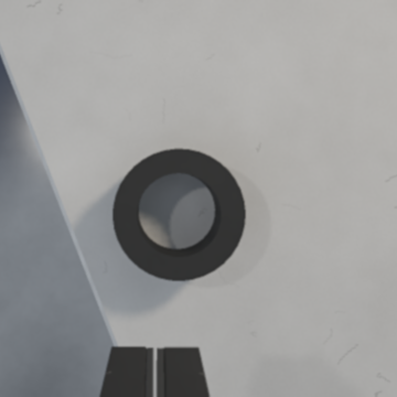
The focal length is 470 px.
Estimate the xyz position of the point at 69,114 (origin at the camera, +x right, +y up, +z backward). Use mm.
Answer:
(-53, 35, -192)

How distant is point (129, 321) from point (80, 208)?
0.052 metres

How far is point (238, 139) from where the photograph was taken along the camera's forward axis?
199mm

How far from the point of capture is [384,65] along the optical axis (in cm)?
20.3

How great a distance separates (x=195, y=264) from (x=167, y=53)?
8.7cm

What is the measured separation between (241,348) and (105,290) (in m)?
0.063

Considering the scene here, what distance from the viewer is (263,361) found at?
20.6 cm

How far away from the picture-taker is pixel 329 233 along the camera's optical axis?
0.205 metres

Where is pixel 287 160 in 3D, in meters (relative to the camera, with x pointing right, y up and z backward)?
(0.037, 0.016, -0.201)

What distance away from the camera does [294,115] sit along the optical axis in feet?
0.657

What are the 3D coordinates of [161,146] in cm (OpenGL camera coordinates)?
(-1.5, 2.2, -19.6)

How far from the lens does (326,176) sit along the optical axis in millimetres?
203

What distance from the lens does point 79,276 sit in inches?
36.15

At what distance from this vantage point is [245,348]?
0.204m

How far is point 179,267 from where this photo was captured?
0.180m
